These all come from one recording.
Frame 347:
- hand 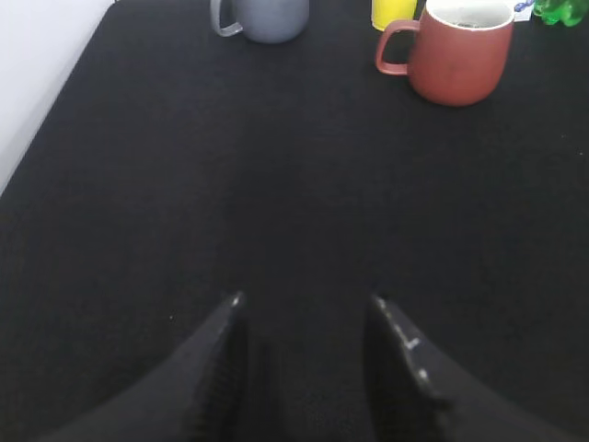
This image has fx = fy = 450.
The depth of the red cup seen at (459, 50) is 39.8 cm.
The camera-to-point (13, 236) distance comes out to 34.5 cm.
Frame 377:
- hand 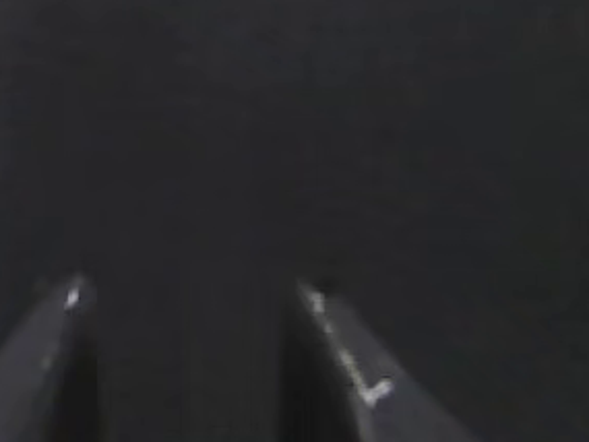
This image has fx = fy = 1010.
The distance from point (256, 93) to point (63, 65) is 7.1 cm.
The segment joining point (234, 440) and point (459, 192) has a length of 11.0 cm.
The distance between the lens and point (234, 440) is 28.8 cm.
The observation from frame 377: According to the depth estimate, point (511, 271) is 32.4 cm from the camera.
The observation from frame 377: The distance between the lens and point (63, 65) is 35.6 cm.
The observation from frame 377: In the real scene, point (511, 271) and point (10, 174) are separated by 16.0 cm, point to point.
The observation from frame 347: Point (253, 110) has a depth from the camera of 44.0 cm.
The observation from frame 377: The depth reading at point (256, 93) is 35.5 cm.
